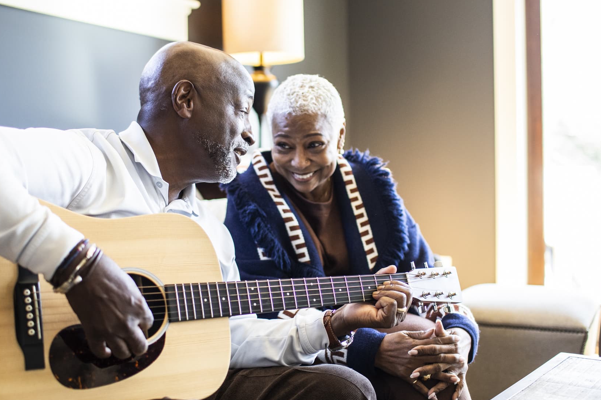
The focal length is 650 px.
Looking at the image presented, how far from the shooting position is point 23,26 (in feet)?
6.71

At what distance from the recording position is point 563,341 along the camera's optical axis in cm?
219

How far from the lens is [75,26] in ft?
7.29

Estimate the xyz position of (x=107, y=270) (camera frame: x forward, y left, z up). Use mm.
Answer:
(1005, 298, -109)

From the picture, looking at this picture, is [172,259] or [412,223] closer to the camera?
[172,259]

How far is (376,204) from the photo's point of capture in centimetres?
195

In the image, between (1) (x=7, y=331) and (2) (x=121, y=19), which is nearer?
(1) (x=7, y=331)

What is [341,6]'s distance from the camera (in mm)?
3930

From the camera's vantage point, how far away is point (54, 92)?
2156 mm

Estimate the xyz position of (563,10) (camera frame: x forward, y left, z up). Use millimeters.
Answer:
(3661, -1481, 1066)

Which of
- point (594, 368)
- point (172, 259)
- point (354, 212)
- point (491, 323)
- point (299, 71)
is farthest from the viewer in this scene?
point (299, 71)

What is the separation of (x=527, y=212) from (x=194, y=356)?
9.71ft

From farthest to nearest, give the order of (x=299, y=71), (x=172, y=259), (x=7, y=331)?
(x=299, y=71) → (x=172, y=259) → (x=7, y=331)

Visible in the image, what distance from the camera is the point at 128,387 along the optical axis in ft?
3.57

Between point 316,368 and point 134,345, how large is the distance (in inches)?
20.2

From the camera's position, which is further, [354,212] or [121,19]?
[121,19]

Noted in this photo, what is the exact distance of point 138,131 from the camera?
1.44 meters

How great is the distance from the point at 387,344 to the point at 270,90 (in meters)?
1.56

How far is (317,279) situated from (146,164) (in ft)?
1.46

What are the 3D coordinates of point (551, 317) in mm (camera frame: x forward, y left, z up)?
(2241, -862, -404)

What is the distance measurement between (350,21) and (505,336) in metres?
2.36

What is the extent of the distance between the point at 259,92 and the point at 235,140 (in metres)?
1.42

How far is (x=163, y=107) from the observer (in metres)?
1.46
